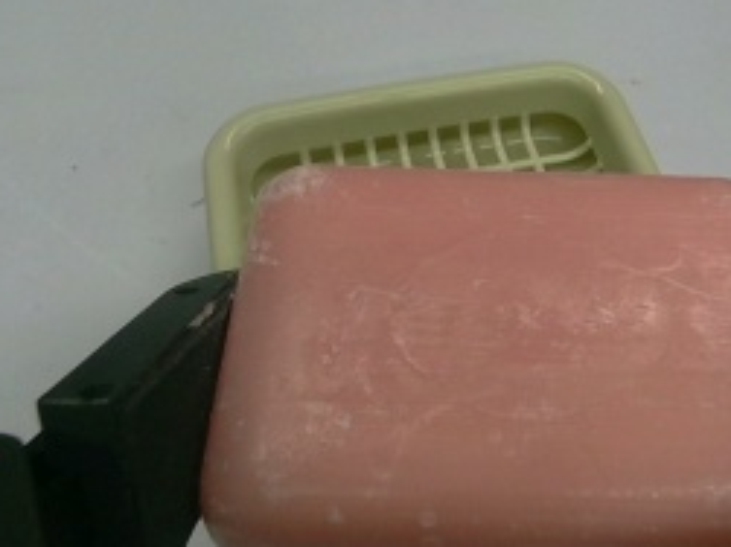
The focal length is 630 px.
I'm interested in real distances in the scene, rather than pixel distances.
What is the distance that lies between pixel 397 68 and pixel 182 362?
0.597 feet

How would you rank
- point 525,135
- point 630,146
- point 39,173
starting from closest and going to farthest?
point 630,146, point 525,135, point 39,173

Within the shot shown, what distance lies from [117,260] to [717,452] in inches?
7.01

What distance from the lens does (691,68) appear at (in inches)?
8.85

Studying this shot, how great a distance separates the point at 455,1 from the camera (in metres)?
0.247

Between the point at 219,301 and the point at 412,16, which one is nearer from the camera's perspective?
the point at 219,301

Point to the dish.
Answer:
(423, 161)

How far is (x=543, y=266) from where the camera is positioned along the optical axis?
77 mm

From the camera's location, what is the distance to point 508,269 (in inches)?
3.06

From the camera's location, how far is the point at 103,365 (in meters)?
0.072

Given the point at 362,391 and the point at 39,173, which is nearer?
the point at 362,391

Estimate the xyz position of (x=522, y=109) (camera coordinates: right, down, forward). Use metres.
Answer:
(0.049, -0.051, 0.190)

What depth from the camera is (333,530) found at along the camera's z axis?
6.7cm

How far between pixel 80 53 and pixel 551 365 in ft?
0.754

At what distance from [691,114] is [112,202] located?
200 millimetres

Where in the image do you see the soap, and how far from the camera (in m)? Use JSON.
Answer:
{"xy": [528, 370], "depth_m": 0.071}

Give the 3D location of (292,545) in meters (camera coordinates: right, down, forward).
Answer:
(-0.007, 0.029, 0.068)

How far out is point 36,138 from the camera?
0.225 m

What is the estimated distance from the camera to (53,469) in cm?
6.7
